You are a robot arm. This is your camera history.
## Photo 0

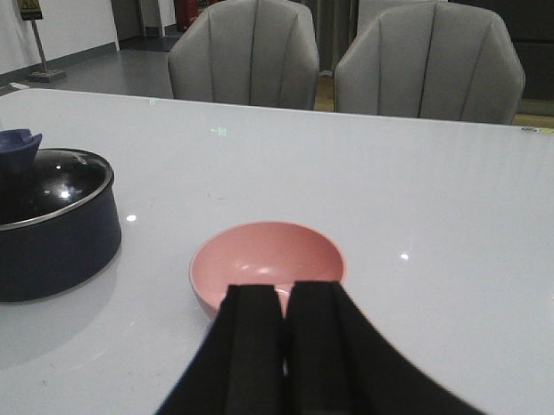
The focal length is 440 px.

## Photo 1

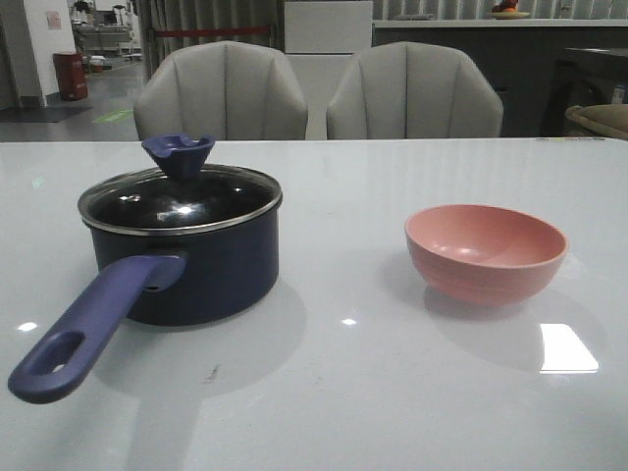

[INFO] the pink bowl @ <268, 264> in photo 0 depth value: 44 cm
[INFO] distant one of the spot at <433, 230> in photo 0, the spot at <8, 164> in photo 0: The spot at <433, 230> in photo 0
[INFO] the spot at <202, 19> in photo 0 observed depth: 138 cm
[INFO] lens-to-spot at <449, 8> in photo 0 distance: 121 cm
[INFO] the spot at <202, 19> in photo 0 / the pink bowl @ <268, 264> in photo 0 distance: 117 cm
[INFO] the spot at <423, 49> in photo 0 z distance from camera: 124 cm
